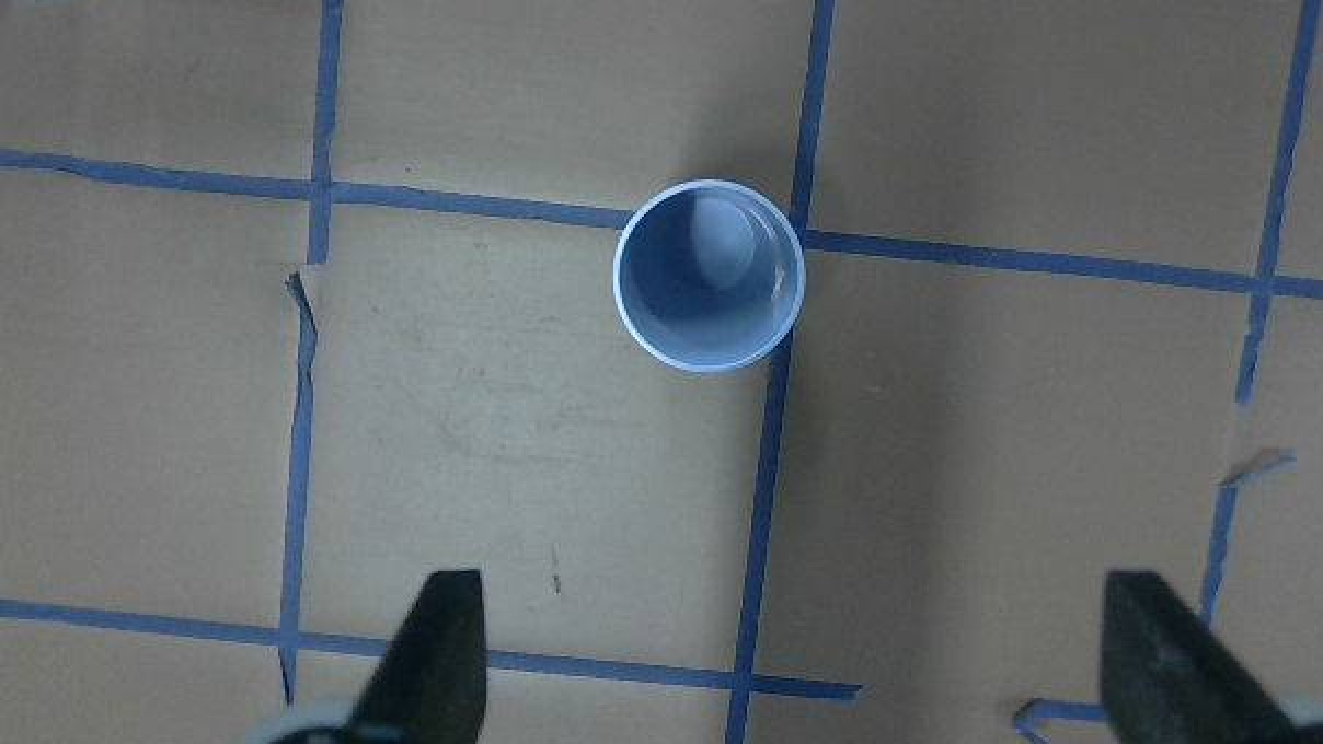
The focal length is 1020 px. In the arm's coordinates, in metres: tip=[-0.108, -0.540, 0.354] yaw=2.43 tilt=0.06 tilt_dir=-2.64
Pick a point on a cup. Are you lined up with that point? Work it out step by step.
Cup: pixel (708, 259)
Going straight down, the gripper lands at: (723, 314)
Error right in the picture ≈ -0.005 m
Error up in the picture ≈ 0.024 m
Picture right, in the arm's axes = (cos(yaw), sin(yaw)) = (cos(2.43), sin(2.43)) = (-0.757, 0.653)
Picture up, in the arm's axes = (-sin(yaw), cos(yaw)) = (-0.653, -0.757)
Move = error right · picture right + error up · picture up = -0.005 · (-0.757, 0.653) + 0.024 · (-0.653, -0.757) = (-0.012, -0.021) m
Goal = tip + move = (-0.108, -0.540) + (-0.012, -0.021) = (-0.120, -0.561) m
Length of the move = √((-0.012)² + (-0.021)²) = 0.024 m
Lined up (within 0.02 m)? 0.024 ≥ 0.02, so no
